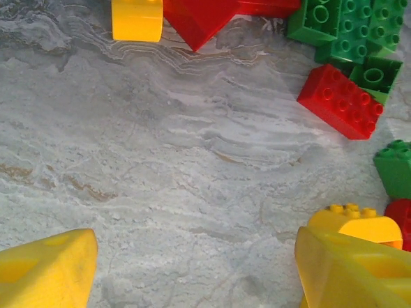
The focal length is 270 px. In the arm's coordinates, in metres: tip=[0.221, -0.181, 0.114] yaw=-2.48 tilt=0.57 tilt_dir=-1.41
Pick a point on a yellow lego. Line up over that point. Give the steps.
Yellow lego: pixel (136, 5)
Spot straight below the gripper: (152, 197)
Error right in the picture ≈ -0.013 m
Error up in the picture ≈ 0.123 m
Picture right, in the arm's axes = (cos(yaw), sin(yaw)) = (cos(-2.48), sin(-2.48)) = (-0.789, -0.614)
Picture up, in the arm's axes = (-sin(yaw), cos(yaw)) = (0.614, -0.789)
Move = error right · picture right + error up · picture up = -0.013 · (-0.789, -0.614) + 0.123 · (0.614, -0.789) = (0.086, -0.089) m
Goal = tip + move = (0.221, -0.181) + (0.086, -0.089) = (0.307, -0.270) m
Length of the move = √(0.086² + (-0.089)²) = 0.124 m
Lined up already (within 0.02 m)? 0.124 ≥ 0.02, so no
